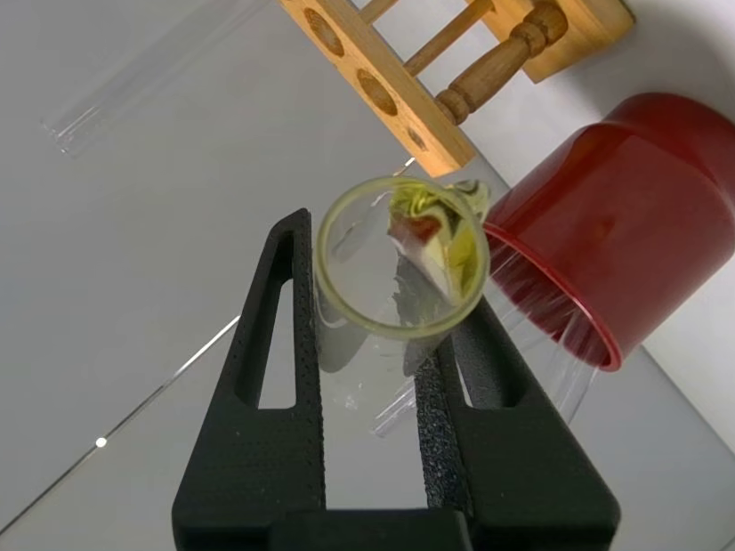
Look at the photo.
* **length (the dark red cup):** 11 cm.
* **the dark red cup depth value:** 21 cm.
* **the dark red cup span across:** 7 cm.
